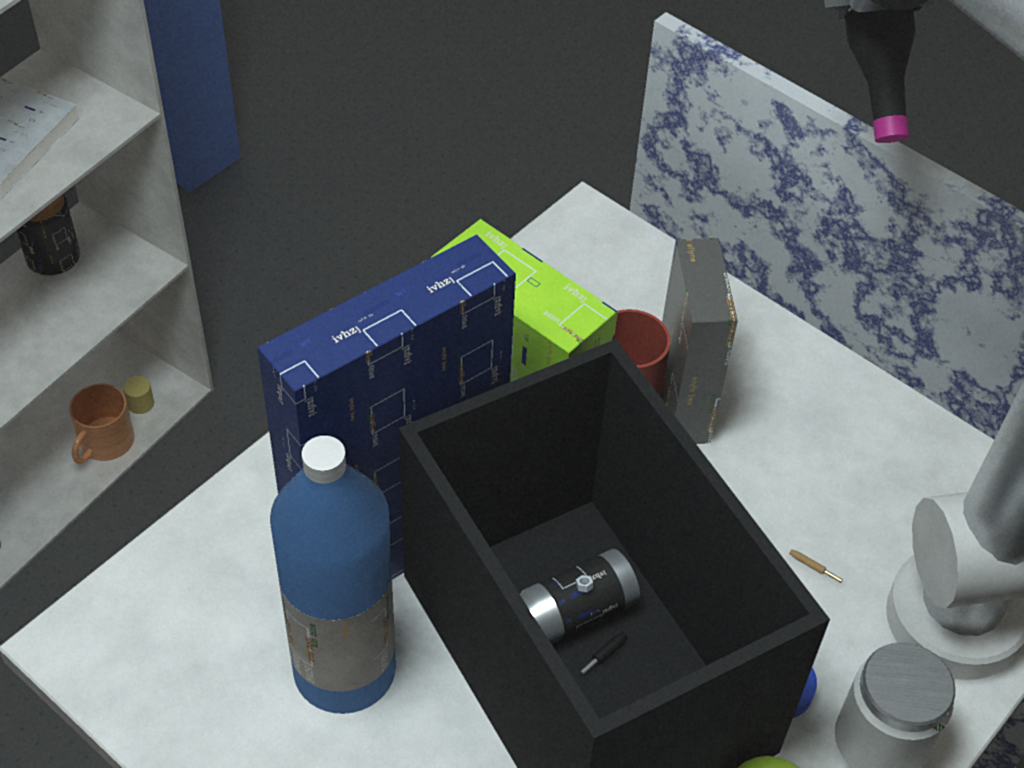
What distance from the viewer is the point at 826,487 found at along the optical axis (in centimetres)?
148.8

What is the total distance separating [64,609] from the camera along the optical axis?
4.521ft

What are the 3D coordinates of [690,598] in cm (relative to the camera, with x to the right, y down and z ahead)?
(15.1, 18.2, 133.8)

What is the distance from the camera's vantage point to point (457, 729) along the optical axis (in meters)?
1.320

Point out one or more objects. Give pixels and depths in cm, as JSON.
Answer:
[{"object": "bottle", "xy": [578, 606], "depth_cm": 134.2}, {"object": "plug", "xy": [606, 651], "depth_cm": 135.6}]

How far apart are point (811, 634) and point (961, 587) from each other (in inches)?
7.20

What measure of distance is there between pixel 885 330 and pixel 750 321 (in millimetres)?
196

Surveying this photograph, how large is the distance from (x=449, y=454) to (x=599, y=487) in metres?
0.202

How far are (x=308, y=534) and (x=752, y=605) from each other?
1.160ft

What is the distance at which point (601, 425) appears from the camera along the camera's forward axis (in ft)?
4.507

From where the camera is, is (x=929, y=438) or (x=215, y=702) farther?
(x=929, y=438)

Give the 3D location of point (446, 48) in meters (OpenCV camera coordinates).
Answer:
(-0.125, -0.643, 3.022)

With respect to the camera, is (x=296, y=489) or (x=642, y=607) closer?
(x=296, y=489)

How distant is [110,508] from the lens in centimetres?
233.9

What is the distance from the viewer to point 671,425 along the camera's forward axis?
49.24 inches

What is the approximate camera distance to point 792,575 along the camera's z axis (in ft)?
3.829

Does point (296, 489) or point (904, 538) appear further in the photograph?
point (904, 538)

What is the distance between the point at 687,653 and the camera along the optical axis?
1369 millimetres
